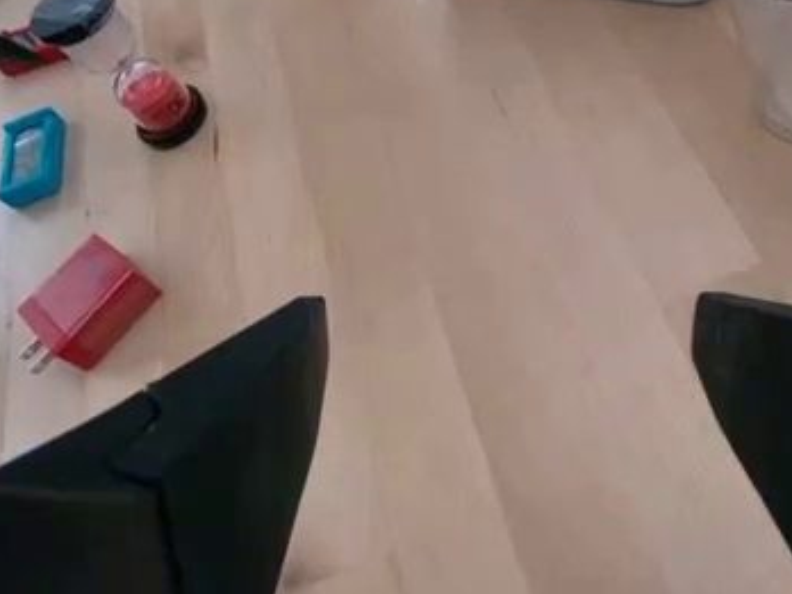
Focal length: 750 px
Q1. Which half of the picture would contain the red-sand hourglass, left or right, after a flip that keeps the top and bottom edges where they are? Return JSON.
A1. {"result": "right"}

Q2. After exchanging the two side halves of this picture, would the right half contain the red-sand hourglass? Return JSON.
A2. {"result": "yes"}

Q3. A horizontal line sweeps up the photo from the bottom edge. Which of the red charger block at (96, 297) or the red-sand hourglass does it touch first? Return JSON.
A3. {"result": "the red charger block"}

